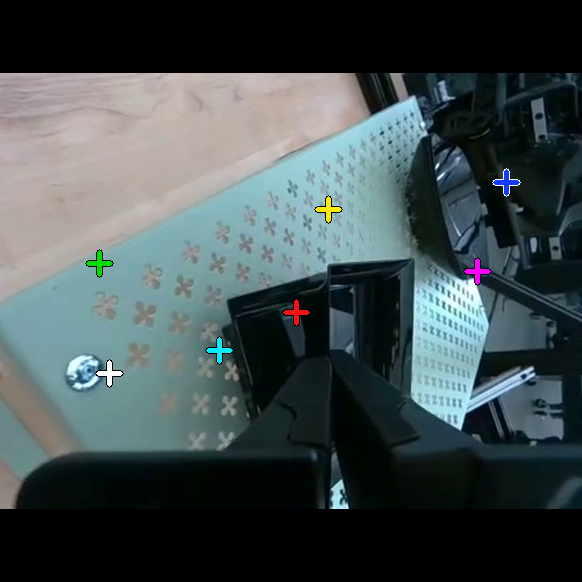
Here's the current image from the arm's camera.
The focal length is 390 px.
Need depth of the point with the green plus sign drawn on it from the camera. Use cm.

Estimated at 10.3 centimeters.

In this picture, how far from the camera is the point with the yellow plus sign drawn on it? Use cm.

The camera is 18.9 centimeters from the point with the yellow plus sign drawn on it.

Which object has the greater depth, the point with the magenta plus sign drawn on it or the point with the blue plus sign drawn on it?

Looks like the point with the blue plus sign drawn on it.

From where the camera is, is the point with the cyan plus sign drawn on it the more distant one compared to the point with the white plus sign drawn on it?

Yes.

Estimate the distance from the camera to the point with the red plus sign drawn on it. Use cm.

Estimated at 11.8 centimeters.

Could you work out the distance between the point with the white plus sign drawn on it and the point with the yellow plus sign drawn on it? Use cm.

Roughly 12.5 centimeters in a straight line.

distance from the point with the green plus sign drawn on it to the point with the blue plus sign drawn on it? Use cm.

It comes to 39.2 centimeters.

